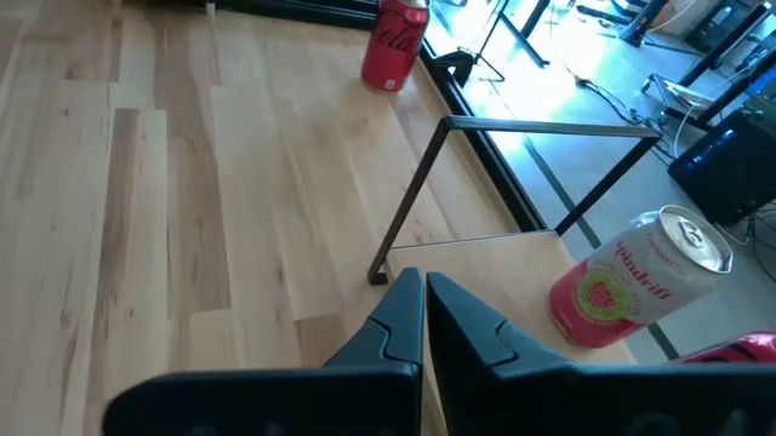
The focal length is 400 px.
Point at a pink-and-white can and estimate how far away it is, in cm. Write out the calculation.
Position in the image: (629, 281)
Edge pixels: (615, 236), (660, 317)
Apparent size = sqrt((660 - 615)^2 + (317 - 236)^2) = 93 px
Actual size ≈ 6.2 cm
Depth = focal length * actual size / apparent size = 400 * 6.2 / 93 = 26.7 cm
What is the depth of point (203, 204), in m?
0.353
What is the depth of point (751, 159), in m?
2.209
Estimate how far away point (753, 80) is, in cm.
272.1
